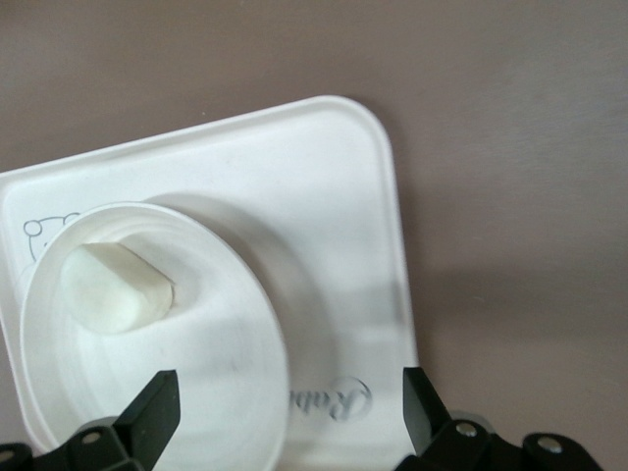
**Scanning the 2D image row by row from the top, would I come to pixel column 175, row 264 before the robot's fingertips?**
yes

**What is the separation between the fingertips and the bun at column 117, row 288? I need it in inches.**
5.1 in

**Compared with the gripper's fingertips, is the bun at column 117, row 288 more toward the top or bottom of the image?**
top

